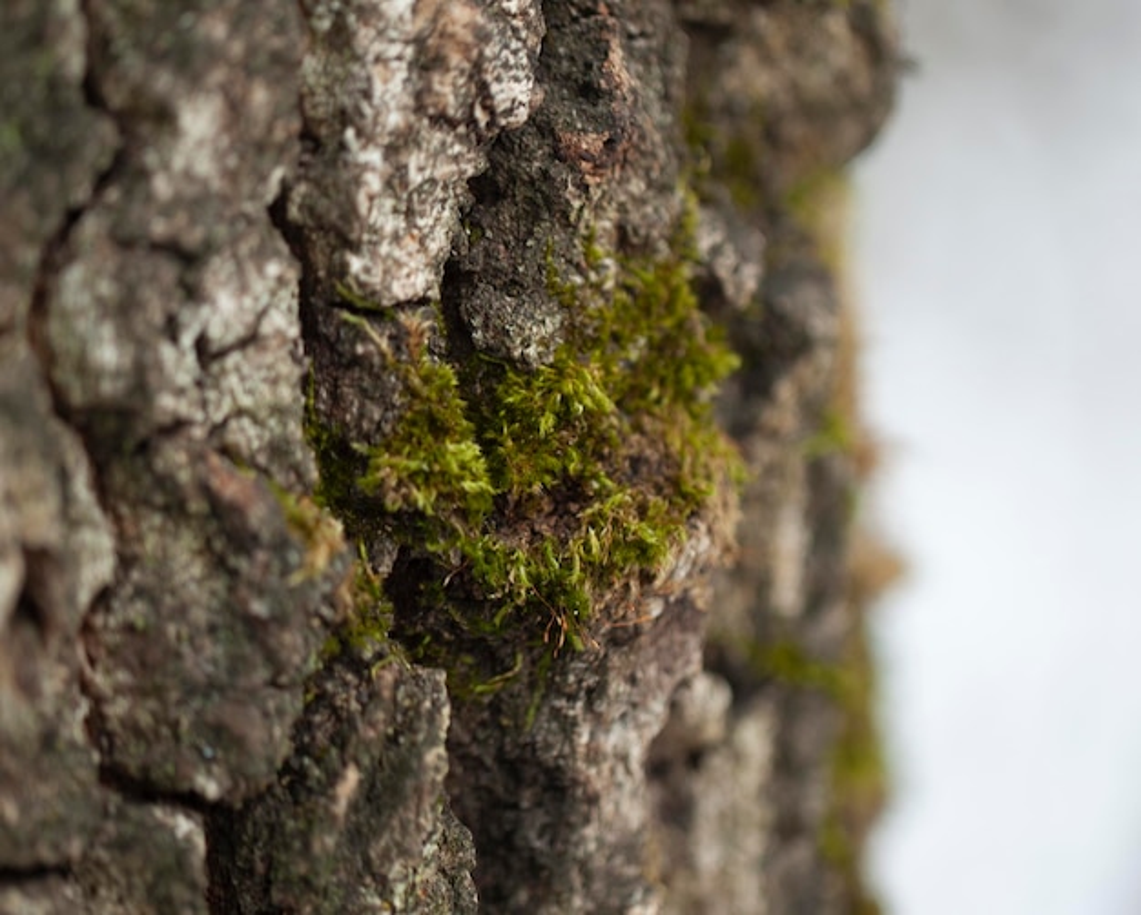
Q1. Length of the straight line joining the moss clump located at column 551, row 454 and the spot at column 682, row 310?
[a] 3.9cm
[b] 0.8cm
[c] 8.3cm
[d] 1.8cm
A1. [a]

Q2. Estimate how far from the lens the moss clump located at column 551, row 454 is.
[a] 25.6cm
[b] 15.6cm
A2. [a]

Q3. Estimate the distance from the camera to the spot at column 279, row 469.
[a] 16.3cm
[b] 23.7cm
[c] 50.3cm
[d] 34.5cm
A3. [b]

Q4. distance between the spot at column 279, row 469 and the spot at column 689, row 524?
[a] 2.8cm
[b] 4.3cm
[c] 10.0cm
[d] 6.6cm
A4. [d]

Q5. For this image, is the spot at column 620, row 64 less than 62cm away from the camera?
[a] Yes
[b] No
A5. [a]

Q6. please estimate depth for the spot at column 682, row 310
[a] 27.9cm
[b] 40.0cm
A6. [a]

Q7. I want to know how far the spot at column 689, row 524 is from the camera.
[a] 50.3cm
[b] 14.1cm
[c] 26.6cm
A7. [c]

